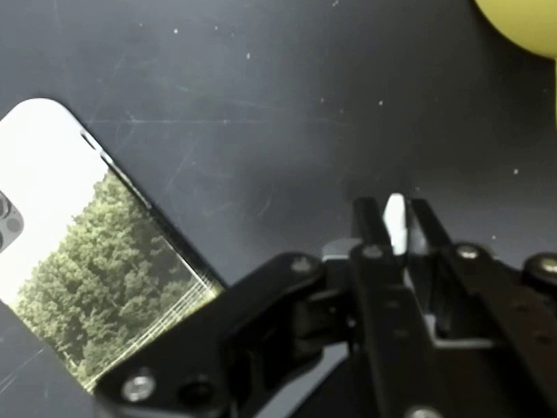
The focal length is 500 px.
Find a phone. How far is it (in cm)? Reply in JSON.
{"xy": [40, 213], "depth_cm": 20.3}
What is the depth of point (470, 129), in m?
0.190
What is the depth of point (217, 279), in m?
0.208
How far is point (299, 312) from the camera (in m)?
0.115
